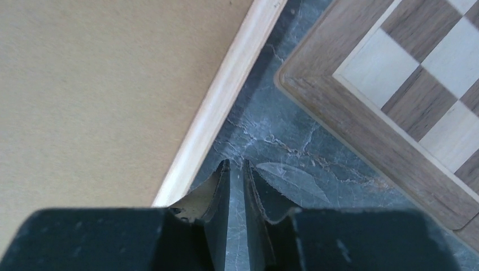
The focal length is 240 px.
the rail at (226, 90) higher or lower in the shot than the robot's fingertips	higher
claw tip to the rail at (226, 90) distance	0.045 metres
